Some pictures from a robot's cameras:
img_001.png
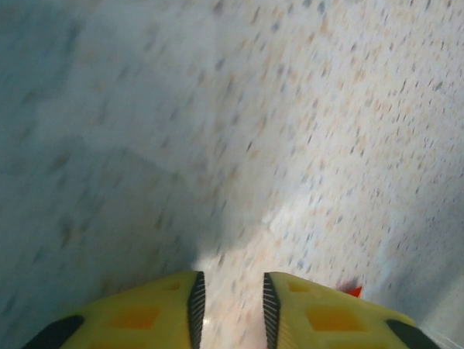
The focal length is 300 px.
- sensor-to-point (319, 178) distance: 11.9 centimeters
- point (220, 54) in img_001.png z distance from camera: 7.7 centimeters
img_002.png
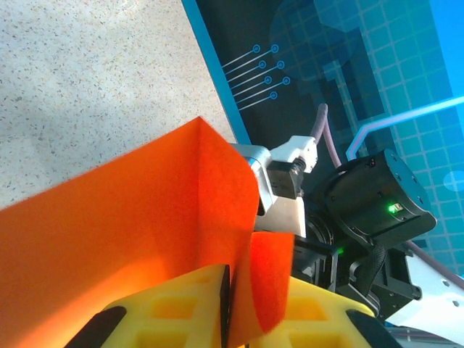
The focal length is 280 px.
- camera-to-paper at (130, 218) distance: 11.4 centimeters
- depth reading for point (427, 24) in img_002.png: 49.1 centimeters
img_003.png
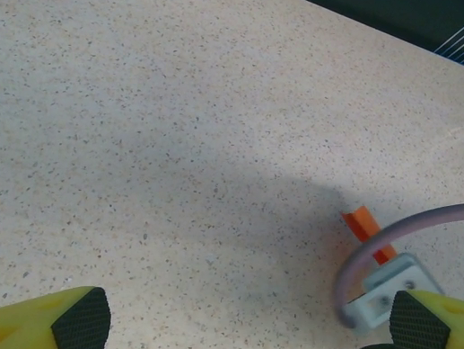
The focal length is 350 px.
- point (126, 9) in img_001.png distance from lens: 6.2 centimeters
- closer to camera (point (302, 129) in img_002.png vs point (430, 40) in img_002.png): point (430, 40) in img_002.png
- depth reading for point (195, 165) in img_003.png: 36.5 centimeters
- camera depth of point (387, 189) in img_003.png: 45.2 centimeters
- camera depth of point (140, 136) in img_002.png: 40.9 centimeters
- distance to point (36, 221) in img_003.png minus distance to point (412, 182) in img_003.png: -18.4 centimeters
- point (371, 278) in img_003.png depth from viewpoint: 24.0 centimeters
